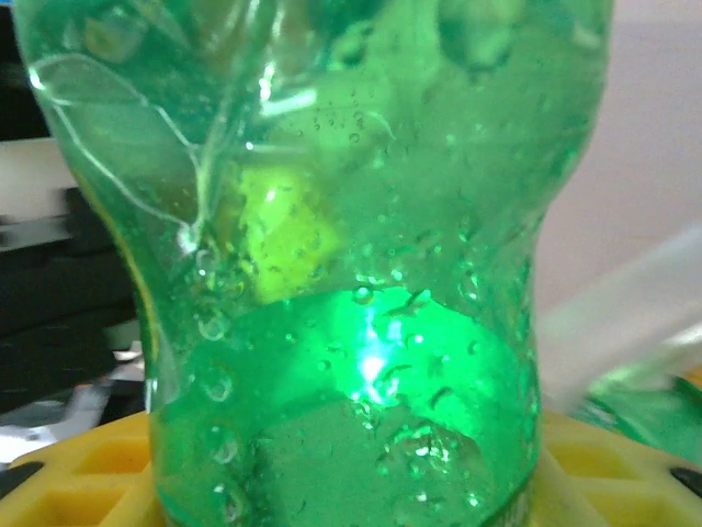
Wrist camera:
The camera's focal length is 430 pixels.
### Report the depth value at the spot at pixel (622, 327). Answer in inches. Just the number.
9.9

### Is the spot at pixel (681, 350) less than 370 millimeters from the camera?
yep

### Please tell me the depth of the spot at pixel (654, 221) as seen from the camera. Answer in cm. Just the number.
32.9

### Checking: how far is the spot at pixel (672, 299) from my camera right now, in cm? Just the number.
24.3

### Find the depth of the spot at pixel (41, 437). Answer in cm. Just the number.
32.4

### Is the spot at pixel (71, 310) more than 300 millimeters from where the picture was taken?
nope

